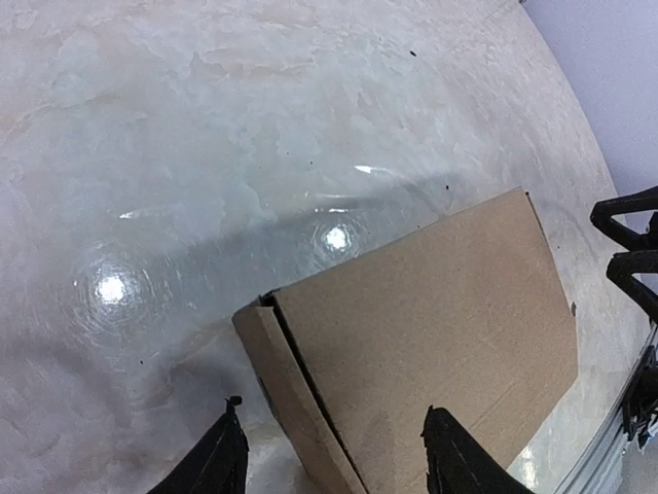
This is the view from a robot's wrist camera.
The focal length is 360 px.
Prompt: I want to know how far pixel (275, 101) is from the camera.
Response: 19.7 cm

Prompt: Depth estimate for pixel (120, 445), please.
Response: 11.7 cm

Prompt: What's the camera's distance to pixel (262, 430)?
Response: 14.7 cm

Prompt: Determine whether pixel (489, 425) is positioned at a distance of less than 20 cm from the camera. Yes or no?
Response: yes

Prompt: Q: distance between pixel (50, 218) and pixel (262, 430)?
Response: 13.4 cm

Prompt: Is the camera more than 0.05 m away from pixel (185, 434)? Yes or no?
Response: yes

